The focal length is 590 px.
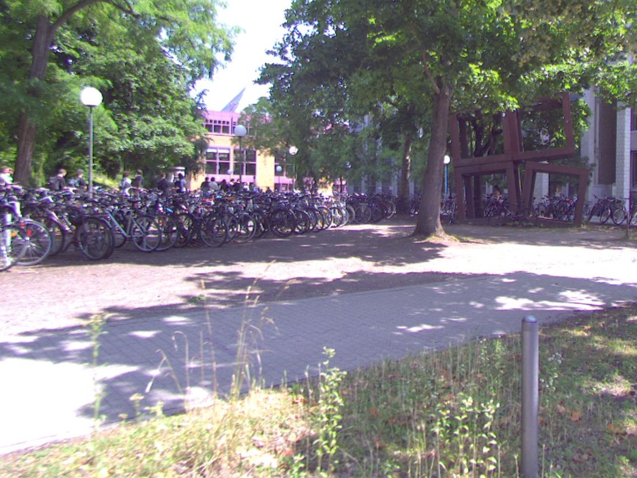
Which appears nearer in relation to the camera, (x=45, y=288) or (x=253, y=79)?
(x=45, y=288)

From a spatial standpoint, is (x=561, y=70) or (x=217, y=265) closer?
(x=217, y=265)

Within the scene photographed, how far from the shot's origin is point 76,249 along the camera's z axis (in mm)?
10723

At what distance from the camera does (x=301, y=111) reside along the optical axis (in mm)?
29656

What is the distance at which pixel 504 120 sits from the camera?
20636 millimetres

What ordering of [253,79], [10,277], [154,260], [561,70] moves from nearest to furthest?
[10,277], [154,260], [561,70], [253,79]

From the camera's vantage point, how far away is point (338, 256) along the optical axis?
36.6 ft

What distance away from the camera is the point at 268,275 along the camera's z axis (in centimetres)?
890

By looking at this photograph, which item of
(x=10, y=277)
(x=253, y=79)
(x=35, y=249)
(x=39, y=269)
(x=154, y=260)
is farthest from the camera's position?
(x=253, y=79)

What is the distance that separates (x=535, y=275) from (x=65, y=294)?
6645 millimetres

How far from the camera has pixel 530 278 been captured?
29.1ft

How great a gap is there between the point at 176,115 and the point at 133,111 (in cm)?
809

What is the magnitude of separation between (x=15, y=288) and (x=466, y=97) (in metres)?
9.95

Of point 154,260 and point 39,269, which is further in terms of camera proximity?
point 154,260

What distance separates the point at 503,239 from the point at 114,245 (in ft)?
30.3

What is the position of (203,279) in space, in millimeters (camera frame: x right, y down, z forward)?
(-1529, 527, 8350)

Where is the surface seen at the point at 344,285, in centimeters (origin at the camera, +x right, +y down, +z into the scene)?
(38, 61, 821)

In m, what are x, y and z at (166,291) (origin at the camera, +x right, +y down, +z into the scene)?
(-1.83, 0.61, 7.58)

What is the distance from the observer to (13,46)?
25.7 meters

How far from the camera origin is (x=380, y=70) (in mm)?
13254

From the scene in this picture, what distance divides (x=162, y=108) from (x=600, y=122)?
106 ft

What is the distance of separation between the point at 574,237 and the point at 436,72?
22.5ft

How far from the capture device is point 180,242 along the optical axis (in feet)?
42.6
